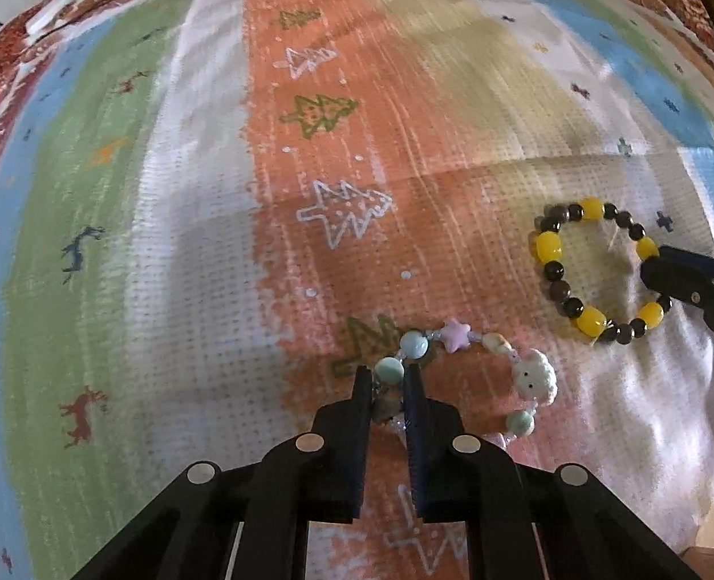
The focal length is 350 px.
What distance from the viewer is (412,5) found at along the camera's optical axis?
0.229 m

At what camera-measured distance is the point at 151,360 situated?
124 millimetres

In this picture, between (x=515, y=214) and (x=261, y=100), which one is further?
(x=261, y=100)

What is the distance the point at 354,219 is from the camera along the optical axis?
0.493ft

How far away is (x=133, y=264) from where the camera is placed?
14.0 centimetres

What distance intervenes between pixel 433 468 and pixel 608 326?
113 millimetres

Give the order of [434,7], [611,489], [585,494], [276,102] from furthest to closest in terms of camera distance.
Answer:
[434,7] > [276,102] > [611,489] > [585,494]

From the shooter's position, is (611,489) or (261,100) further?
(261,100)

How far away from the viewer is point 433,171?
6.29 inches

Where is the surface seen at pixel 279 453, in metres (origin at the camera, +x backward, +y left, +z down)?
(-0.074, 0.019, 0.038)

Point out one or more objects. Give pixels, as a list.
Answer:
- pastel bracelet [533,380]

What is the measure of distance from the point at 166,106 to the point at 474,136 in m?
0.194

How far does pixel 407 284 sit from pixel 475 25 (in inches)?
9.58

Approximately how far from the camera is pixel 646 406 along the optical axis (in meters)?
0.116

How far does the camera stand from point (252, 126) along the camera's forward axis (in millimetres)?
173

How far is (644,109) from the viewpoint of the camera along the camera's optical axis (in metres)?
0.190

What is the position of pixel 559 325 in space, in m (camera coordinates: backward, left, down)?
(-0.132, -0.086, 0.015)

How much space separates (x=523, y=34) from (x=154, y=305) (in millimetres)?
332
